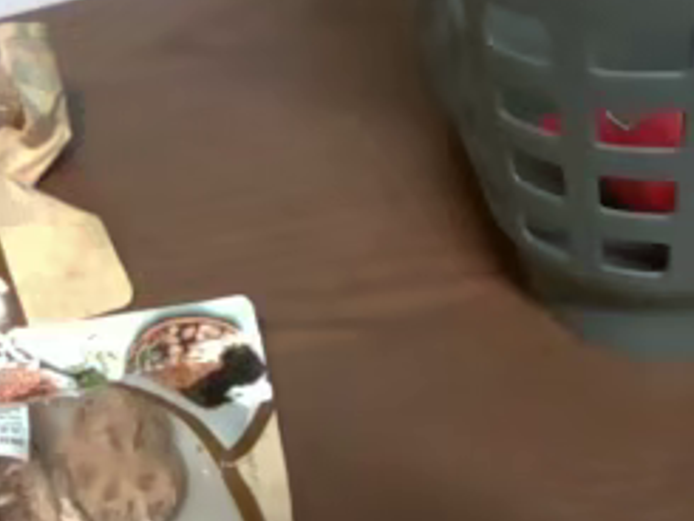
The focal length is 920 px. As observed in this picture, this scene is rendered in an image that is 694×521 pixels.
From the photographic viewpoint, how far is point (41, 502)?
0.802 ft

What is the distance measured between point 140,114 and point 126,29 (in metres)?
0.11

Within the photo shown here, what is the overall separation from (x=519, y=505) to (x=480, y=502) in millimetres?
11

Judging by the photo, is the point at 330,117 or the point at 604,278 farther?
the point at 330,117

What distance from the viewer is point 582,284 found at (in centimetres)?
30.2

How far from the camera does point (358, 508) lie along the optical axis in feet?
0.92

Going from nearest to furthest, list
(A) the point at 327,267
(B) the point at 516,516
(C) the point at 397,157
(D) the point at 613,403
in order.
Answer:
(B) the point at 516,516 → (D) the point at 613,403 → (A) the point at 327,267 → (C) the point at 397,157

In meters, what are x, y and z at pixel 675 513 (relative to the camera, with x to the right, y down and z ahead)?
(0.087, 0.069, 0.270)

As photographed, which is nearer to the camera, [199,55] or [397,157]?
[397,157]

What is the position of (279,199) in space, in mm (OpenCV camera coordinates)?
(-31, -26, 400)

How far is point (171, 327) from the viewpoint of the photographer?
1.009ft

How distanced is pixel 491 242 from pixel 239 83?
18.2 cm

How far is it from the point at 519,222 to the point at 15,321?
0.596 ft

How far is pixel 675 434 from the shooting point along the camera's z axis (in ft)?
0.95

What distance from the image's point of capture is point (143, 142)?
0.45m

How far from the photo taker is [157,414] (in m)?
0.28

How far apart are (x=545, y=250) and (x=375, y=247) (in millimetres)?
92

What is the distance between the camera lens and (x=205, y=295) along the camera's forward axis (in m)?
0.36

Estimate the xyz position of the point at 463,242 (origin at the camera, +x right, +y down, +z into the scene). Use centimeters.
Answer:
(4.2, -0.7, 36.4)

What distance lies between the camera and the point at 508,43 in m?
0.25

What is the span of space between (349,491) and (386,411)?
0.03 metres

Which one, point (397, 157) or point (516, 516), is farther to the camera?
point (397, 157)

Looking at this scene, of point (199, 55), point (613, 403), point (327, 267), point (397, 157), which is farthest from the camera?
point (199, 55)
